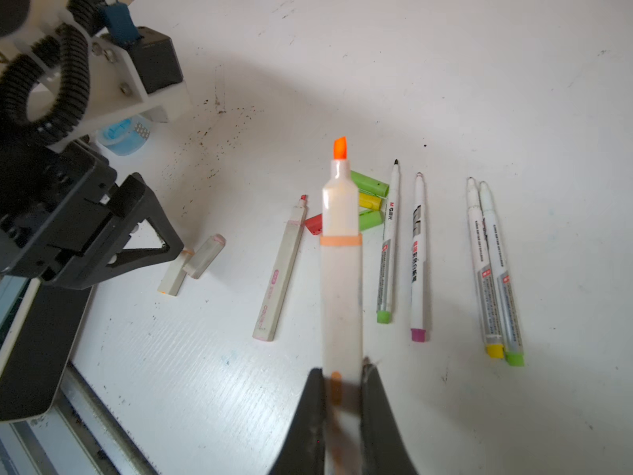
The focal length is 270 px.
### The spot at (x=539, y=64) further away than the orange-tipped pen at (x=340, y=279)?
yes

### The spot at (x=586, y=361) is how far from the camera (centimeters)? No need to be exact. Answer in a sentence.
The z-distance from the camera to the spot at (x=586, y=361) is 15 cm.

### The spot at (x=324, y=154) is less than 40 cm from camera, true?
yes

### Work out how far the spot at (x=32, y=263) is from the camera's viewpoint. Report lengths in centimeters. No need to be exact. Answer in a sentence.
Seen from the camera, the spot at (x=32, y=263) lies at a depth of 15 cm.

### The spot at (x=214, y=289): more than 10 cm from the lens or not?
yes

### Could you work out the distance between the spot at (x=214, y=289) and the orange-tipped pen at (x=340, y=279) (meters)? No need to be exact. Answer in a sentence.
Taking depth into account, the spot at (x=214, y=289) and the orange-tipped pen at (x=340, y=279) are 0.19 m apart.

